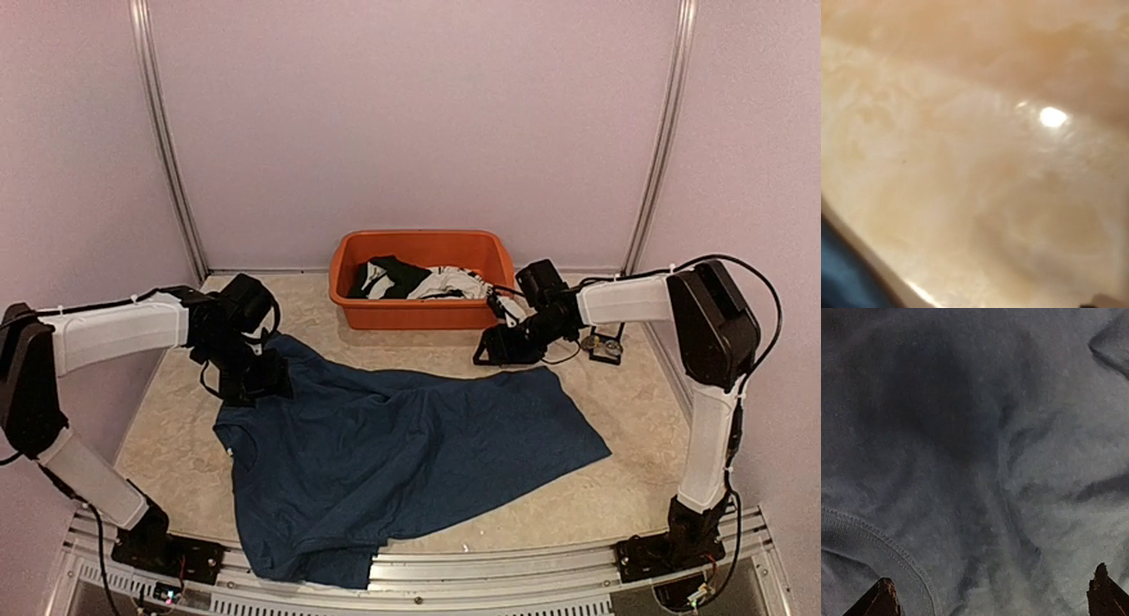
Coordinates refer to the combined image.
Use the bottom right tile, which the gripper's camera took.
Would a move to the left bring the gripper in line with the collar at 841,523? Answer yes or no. yes
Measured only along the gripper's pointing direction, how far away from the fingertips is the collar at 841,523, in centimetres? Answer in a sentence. Along where the gripper points, the separation between its tips and the collar at 841,523 is 4 cm.
